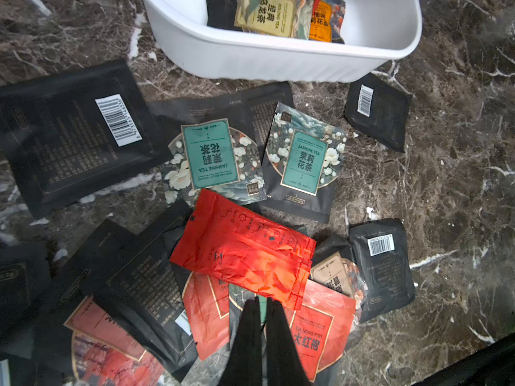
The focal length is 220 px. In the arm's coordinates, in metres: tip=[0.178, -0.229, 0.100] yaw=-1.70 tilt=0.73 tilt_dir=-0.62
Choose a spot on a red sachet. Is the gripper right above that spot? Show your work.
Red sachet: at (243, 246)
Going straight down, the gripper lands at: (235, 278)
Error right in the image: about 0.006 m
Error up in the image: about 0.020 m
Image right, in the arm's axes = (cos(yaw), sin(yaw)) = (cos(-1.70), sin(-1.70)) = (-0.129, -0.992)
Image up, in the arm's axes = (-sin(yaw), cos(yaw)) = (0.992, -0.129)
Move = error right * image right + error up * image up = 0.006 * (-0.129, -0.992) + 0.020 * (0.992, -0.129) = (0.019, -0.009) m
Goal = tip + move = (0.178, -0.229) + (0.019, -0.009) = (0.197, -0.238) m
Length of the move = sqrt(0.019^2 + (-0.009)^2) = 0.021 m
Lined up (within 0.02 m)? 0.021 >= 0.02, so no
